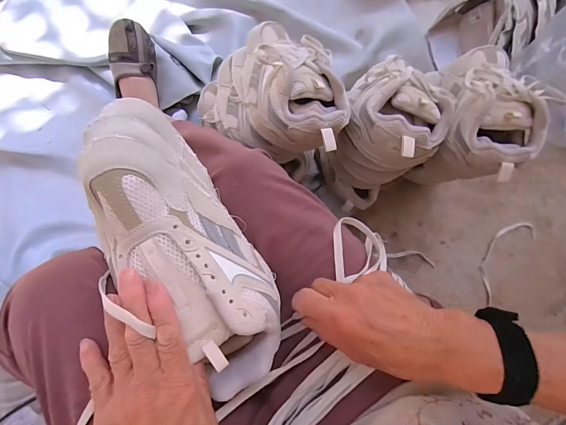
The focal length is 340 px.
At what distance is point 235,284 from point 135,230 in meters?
0.09

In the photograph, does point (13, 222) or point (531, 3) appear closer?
point (13, 222)

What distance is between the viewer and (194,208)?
11.19 inches

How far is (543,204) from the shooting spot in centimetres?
80.6

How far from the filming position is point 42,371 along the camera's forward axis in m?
0.25

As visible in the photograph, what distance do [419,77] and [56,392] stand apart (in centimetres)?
54.6

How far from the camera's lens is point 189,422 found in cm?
21.8

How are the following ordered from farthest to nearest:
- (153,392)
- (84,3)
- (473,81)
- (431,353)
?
(84,3), (473,81), (431,353), (153,392)

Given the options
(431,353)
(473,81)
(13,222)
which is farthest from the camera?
(13,222)

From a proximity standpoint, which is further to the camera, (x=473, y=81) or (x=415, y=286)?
(x=415, y=286)

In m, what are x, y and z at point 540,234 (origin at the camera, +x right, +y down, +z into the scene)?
(0.568, 0.049, 0.783)

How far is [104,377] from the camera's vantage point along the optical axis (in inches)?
9.32

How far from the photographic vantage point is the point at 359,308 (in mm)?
265

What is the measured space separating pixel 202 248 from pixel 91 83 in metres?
0.64

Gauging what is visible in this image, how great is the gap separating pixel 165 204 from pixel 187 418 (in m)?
0.15

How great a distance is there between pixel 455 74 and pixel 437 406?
0.49 metres

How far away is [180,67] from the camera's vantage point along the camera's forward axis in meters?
0.67

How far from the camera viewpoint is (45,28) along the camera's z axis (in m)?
0.67

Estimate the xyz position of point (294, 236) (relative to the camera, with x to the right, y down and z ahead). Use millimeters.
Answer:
(10, 25, 346)

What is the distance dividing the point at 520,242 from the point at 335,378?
650 millimetres

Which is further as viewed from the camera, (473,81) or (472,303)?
(472,303)

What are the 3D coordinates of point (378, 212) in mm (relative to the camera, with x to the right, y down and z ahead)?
(204, 1, 738)

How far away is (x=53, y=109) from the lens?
0.69 metres
